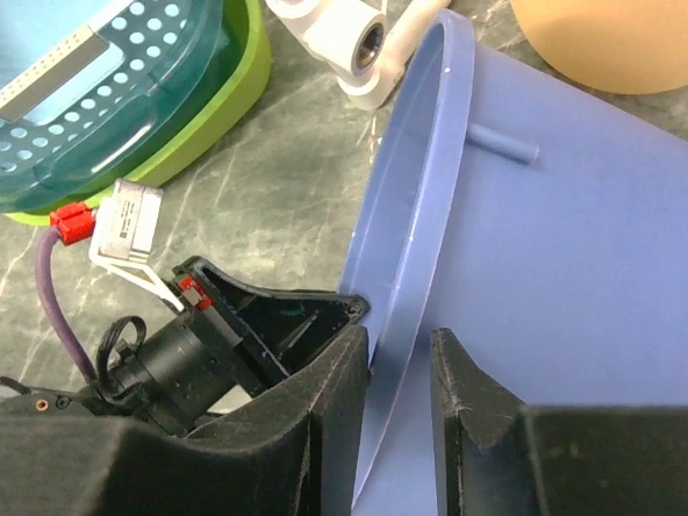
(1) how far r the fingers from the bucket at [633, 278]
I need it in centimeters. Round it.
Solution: The bucket at [633, 278] is 8cm away.
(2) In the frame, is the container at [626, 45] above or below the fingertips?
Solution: In the frame, the container at [626, 45] is above the fingertips.
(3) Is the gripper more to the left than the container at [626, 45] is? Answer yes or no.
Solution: Yes
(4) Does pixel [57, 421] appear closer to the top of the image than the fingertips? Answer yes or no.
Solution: No.
